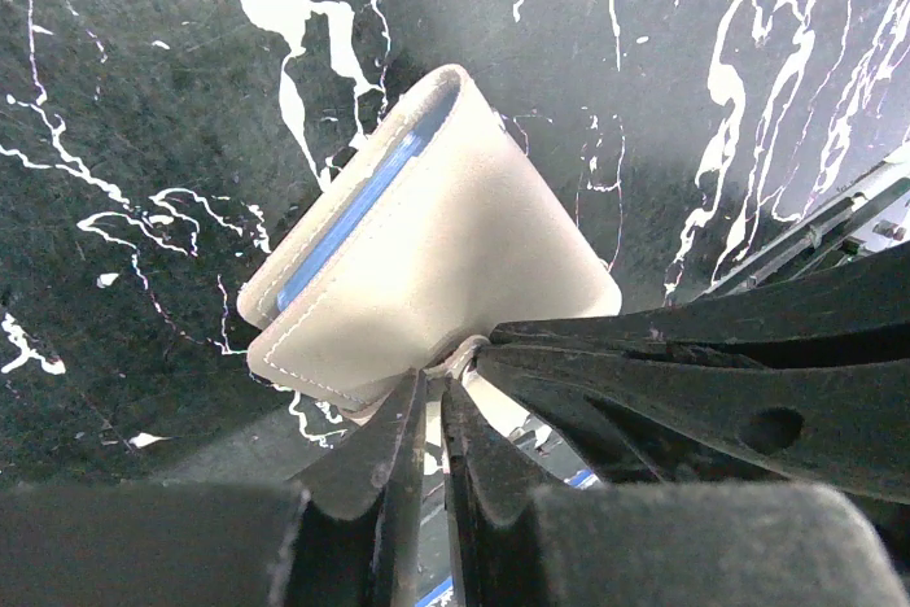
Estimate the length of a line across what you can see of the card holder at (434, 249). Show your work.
True size ≈ 8.0 cm
Edge pixels: (265, 378), (542, 179)
Apparent size = √((542 − 265)² + (378 − 179)²) = 341 px
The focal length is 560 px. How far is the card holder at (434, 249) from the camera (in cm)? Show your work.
Distance from the camera = focal length × true size / apparent size = 560 × 8.0 / 341 = 13.1 cm
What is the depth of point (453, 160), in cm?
11.7
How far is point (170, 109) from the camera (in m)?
0.099
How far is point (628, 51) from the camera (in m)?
0.158
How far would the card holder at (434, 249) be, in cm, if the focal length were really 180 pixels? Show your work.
Distance from the camera = focal length × true size / apparent size = 180 × 8.0 / 341 = 4.2 cm
